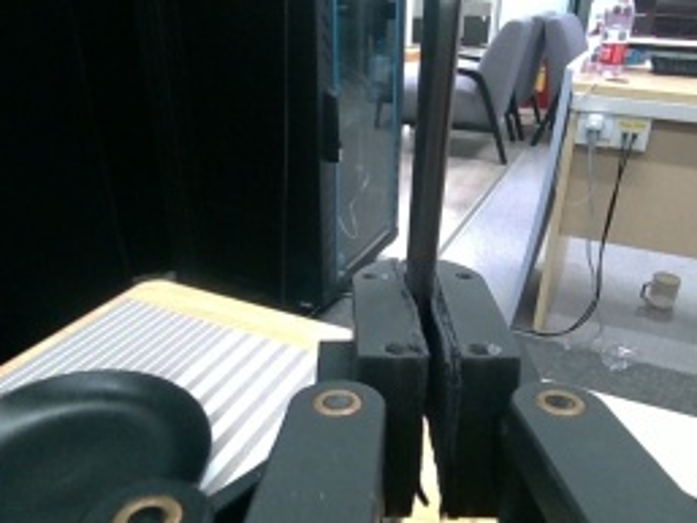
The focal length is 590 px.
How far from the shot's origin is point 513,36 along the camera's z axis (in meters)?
3.20

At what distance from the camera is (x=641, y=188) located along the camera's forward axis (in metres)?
1.49

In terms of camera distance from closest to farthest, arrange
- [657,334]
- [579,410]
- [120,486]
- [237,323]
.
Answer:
[579,410] → [120,486] → [237,323] → [657,334]

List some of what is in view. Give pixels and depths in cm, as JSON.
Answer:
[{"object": "utensil", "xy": [435, 112], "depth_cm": 8.6}]

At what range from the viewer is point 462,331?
0.268 ft

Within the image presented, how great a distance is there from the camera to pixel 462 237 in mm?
2444

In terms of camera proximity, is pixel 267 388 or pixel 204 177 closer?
pixel 267 388

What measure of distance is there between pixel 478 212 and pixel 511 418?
8.837 feet

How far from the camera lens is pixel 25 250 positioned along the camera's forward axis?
1332 mm

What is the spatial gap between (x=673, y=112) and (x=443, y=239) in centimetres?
114.2

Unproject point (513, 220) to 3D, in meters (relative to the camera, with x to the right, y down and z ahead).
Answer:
(0.737, -0.180, 2.604)

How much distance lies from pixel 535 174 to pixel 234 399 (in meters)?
2.93

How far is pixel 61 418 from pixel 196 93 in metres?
1.19

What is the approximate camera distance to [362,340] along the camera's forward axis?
82 millimetres

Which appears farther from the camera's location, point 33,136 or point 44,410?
point 33,136

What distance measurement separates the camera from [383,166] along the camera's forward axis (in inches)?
79.77

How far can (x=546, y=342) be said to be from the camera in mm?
1741

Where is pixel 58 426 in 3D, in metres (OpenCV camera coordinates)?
(-0.233, 0.133, 0.475)
